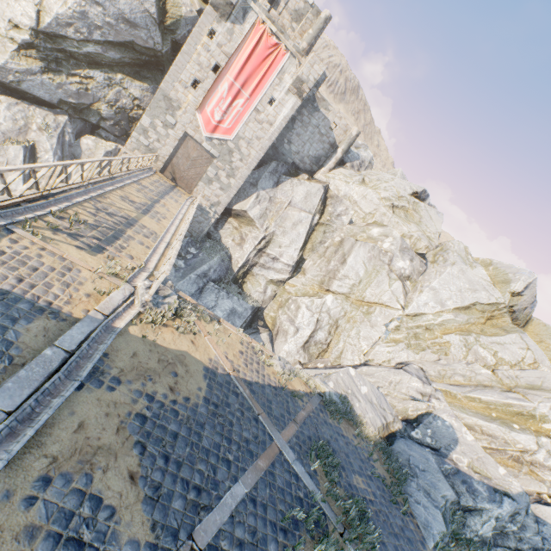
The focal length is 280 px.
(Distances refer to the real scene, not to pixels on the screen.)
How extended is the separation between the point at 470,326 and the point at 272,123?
869 inches

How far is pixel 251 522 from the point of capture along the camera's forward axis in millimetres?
5125

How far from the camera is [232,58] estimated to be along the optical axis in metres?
20.8

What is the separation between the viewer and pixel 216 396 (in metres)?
7.09

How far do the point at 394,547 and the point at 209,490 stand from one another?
5.53 metres

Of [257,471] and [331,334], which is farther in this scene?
[331,334]

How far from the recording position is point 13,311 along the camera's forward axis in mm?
5668

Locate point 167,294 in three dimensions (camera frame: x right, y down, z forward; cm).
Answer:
(-344, 62, 877)

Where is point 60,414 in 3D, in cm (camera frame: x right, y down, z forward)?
(-348, 225, 446)

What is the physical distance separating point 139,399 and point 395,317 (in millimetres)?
18342

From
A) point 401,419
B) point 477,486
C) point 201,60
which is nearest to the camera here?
point 477,486

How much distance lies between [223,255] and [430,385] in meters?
18.1

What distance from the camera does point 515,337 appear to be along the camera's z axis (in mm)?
18844

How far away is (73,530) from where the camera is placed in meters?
3.53

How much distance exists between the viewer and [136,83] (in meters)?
21.5

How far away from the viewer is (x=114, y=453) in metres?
4.52

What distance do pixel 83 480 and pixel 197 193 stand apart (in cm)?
2310

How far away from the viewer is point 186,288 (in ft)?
72.9

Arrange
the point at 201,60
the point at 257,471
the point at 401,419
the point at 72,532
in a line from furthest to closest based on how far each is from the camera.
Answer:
the point at 201,60, the point at 401,419, the point at 257,471, the point at 72,532

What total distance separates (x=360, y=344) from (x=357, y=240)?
9094 millimetres

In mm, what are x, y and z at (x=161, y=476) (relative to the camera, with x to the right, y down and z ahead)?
(-1954, 3443, 4719)

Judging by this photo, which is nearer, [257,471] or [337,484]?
[257,471]

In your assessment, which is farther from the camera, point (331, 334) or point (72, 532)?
point (331, 334)
